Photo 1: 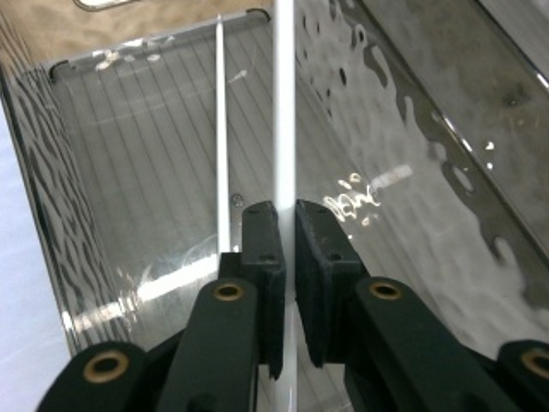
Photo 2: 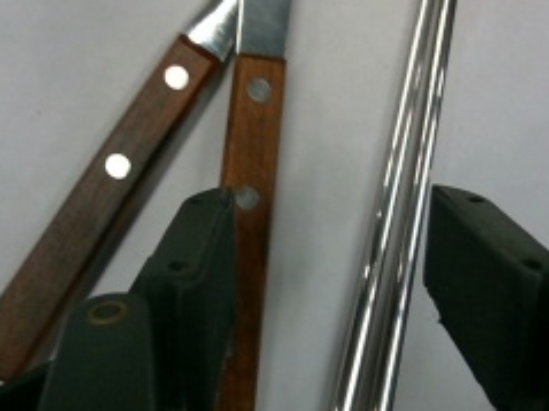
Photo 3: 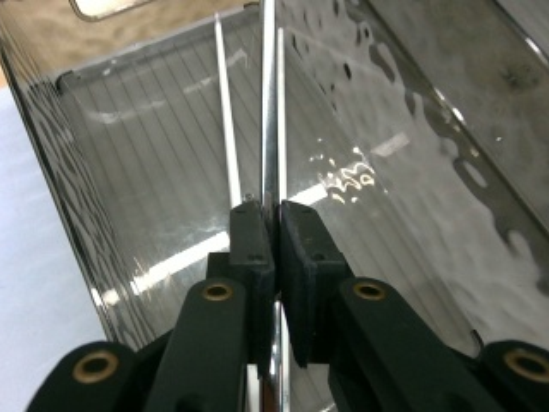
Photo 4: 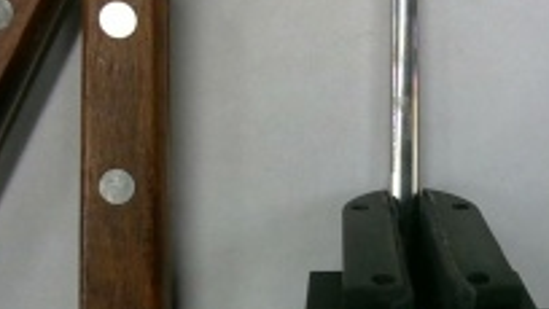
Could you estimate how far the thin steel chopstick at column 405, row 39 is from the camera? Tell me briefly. About 10.6 centimeters.
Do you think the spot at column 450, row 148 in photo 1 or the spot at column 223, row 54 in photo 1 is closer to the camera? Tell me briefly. the spot at column 450, row 148 in photo 1
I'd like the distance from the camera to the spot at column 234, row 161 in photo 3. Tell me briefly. I'd say 21.4 centimeters.
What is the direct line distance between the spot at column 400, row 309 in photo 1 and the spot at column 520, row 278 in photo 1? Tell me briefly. Roughly 10.9 centimeters in a straight line.
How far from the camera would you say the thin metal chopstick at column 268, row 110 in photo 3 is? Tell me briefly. Somewhere near 9.6 centimeters.
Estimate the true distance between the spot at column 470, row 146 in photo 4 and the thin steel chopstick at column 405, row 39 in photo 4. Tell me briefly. approx 2.3 centimeters
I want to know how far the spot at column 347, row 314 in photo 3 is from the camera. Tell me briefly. Its depth is about 6.7 centimeters.
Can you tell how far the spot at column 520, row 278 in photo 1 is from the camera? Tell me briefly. Looks like 14.4 centimeters.
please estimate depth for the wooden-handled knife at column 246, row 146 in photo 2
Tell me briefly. Maybe 12.8 centimeters.
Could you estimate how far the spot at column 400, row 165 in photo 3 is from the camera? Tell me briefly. Somewhere near 20.1 centimeters.
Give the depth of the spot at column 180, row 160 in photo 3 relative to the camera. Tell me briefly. It's about 21.3 centimeters away.
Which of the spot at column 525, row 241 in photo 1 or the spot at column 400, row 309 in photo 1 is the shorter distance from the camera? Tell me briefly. The spot at column 400, row 309 in photo 1 sits closer.
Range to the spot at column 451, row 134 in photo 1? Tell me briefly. Roughly 15.0 centimeters.
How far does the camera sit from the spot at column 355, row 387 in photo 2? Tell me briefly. Somewhere near 13.9 centimeters.
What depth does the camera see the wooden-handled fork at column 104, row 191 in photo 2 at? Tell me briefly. The camera is 12.8 centimeters from the wooden-handled fork at column 104, row 191 in photo 2.
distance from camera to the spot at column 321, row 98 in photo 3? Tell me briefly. Roughly 23.6 centimeters.
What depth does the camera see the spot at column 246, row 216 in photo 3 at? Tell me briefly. It's roughly 9.4 centimeters from the lens.
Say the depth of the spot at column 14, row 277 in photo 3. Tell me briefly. It's about 18.3 centimeters away.
